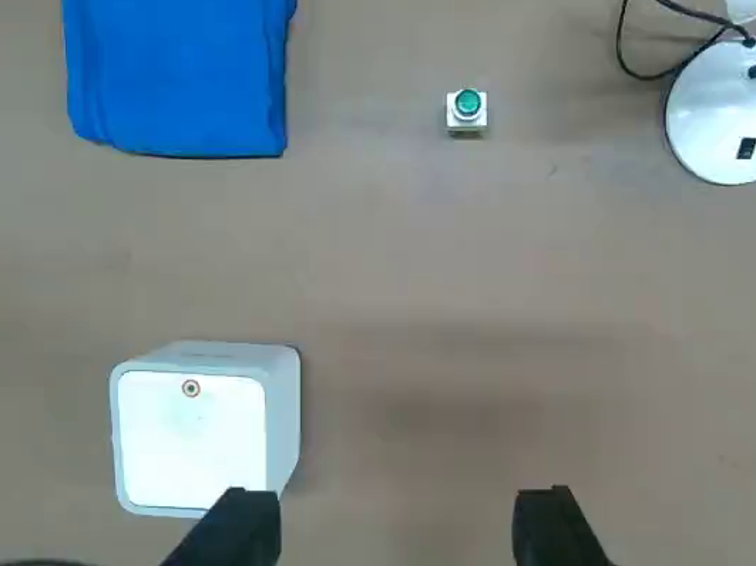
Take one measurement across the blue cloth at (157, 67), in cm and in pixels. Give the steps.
True size ≈ 20.7 cm
Edges: (67, 67), (284, 67)
Apparent size = 284 - 67 = 217 px
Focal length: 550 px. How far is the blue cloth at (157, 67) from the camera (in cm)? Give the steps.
Depth = focal length · true size / apparent size = 550 · 20.7 / 217 = 52.5 cm
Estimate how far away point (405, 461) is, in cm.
62.8
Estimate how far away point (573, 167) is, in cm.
56.1
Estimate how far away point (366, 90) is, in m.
0.55
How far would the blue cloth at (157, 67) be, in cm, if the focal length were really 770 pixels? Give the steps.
Depth = focal length · true size / apparent size = 770 · 20.7 / 217 = 73.5 cm
